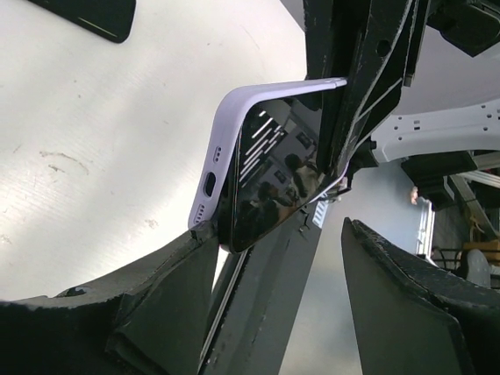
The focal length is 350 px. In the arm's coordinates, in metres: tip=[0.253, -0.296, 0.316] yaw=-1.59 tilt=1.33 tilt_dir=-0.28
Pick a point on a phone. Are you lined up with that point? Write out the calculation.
Phone: at (260, 175)
Spot straight below the gripper: (252, 233)
Offset right in the image ≈ -0.006 m, after correcting for the viewing angle (in raw pixels, the point is right of the landing spot)
Offset up in the image ≈ 0.025 m
Image right, in the arm's axes = (cos(yaw), sin(yaw)) = (cos(-1.59), sin(-1.59)) = (-0.019, -1.000)
Image up, in the arm's axes = (-sin(yaw), cos(yaw)) = (1.000, -0.019)
Move = offset right × image right + offset up × image up = -0.006 × (-0.019, -1.000) + 0.025 × (1.000, -0.019) = (0.025, 0.006) m
Target = tip + move = (0.253, -0.296) + (0.025, 0.006) = (0.278, -0.290) m
Length of the move = √(0.025² + 0.006²) = 0.026 m
Lined up (within 0.02 m)? 0.026 ≥ 0.02, so no
